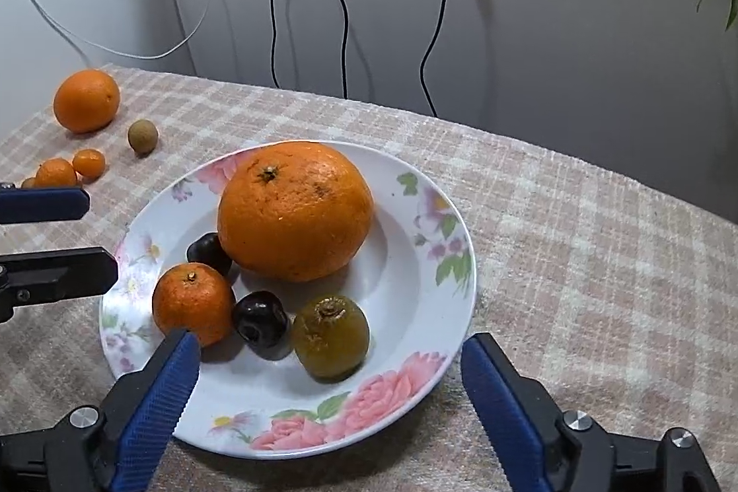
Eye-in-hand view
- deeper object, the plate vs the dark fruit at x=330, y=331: plate
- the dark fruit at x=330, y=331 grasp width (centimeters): 3.2
